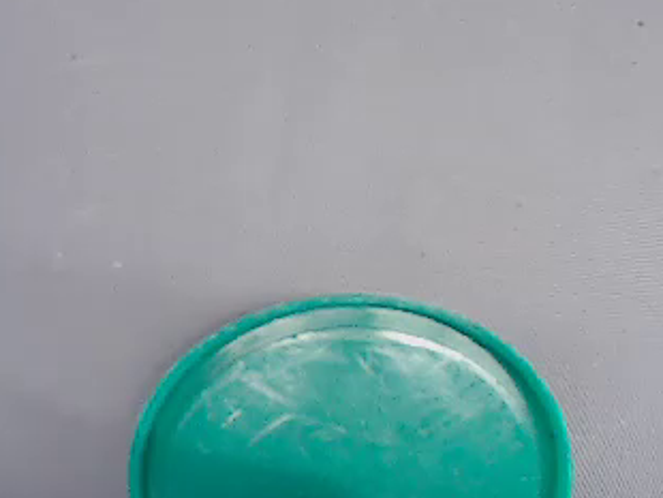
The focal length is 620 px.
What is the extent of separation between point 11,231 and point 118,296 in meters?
0.03

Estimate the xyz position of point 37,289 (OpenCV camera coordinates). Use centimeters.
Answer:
(-6.1, 1.0, 11.2)

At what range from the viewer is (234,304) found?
11.1 centimetres

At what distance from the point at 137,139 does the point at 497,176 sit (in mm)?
69

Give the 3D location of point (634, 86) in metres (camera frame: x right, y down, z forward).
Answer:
(0.065, -0.034, 0.110)

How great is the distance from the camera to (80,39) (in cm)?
11.4

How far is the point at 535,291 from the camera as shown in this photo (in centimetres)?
10.9

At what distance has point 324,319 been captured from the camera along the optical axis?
0.341 ft

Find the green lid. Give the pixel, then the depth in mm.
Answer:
[353,426], 104 mm

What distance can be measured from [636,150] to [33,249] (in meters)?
0.13

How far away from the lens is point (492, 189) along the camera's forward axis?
0.11m

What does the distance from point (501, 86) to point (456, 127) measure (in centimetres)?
1.3

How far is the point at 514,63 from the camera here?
0.11 m

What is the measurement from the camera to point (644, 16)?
11.1 centimetres

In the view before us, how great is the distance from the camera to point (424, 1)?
4.43 inches
